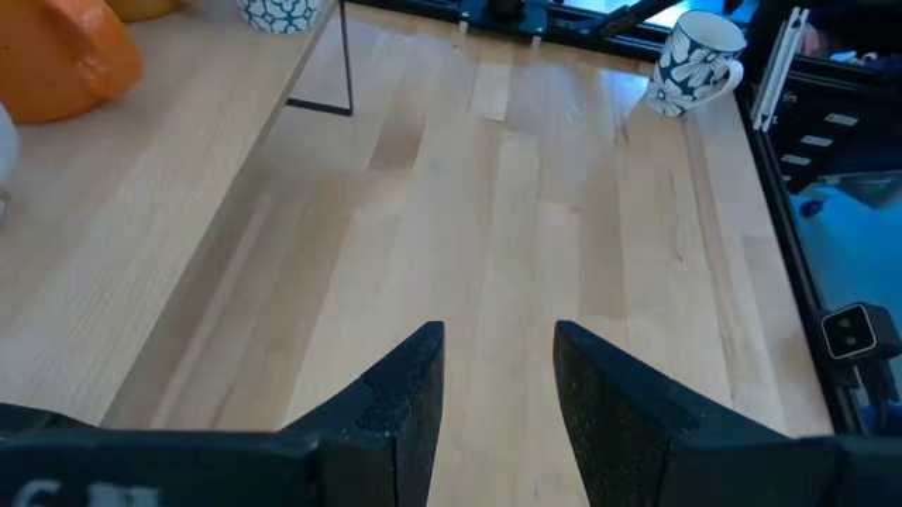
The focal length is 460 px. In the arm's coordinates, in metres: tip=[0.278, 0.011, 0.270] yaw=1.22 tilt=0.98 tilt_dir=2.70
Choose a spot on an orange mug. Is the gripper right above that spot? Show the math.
Orange mug: at (71, 58)
Spot straight below the gripper: (419, 505)
Error right in the image ≈ -0.229 m
Error up in the image ≈ 0.204 m
Image right, in the arm's axes = (cos(yaw), sin(yaw)) = (cos(1.22), sin(1.22)) = (0.344, 0.939)
Image up, in the arm's axes = (-sin(yaw), cos(yaw)) = (-0.939, 0.344)
Move = error right × image right + error up × image up = -0.229 × (0.344, 0.939) + 0.204 × (-0.939, 0.344) = (-0.270, -0.145) m
New position = tip + move = (0.278, 0.011) + (-0.270, -0.145) = (0.008, -0.134) m
Length of the move = √((-0.270)² + (-0.145)²) = 0.306 m
Lined up (within 0.02 m)? 0.306 ≥ 0.02, so no
